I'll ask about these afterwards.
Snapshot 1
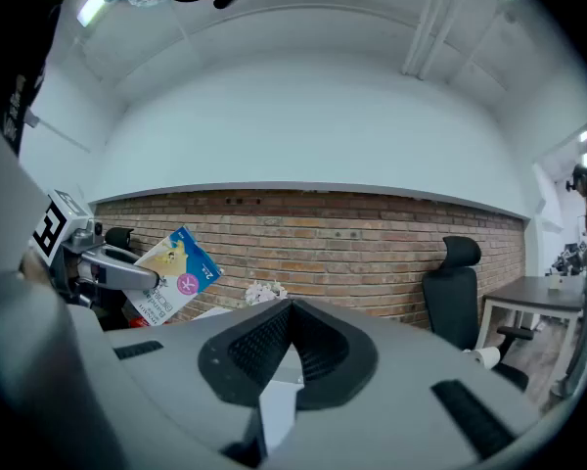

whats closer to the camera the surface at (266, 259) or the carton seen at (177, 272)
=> The carton seen at (177, 272)
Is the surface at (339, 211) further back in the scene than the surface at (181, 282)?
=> Yes
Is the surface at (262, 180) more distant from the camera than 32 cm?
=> Yes
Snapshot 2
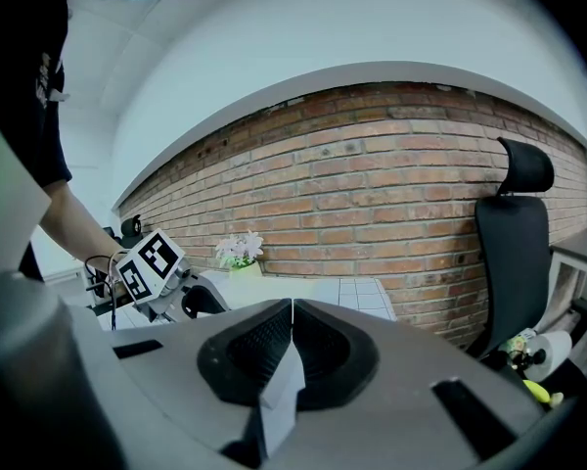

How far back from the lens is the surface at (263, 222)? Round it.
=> 60 cm
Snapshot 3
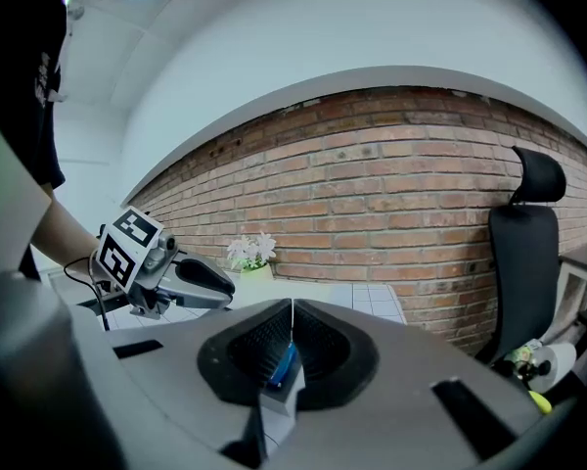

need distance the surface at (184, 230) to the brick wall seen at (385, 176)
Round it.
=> 116 cm
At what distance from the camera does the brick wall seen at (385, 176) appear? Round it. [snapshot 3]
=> 42 cm
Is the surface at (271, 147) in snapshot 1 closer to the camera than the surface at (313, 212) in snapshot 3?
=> No
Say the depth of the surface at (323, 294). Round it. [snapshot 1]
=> 74 cm
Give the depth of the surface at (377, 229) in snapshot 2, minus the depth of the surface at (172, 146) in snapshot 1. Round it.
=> -32 cm
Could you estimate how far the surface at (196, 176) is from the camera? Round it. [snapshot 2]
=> 70 cm
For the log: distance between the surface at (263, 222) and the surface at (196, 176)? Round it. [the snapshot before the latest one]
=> 52 cm
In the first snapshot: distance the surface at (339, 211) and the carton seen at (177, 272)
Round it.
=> 78 cm
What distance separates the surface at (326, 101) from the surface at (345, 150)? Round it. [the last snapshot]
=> 23 cm
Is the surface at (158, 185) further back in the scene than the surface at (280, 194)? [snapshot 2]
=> Yes
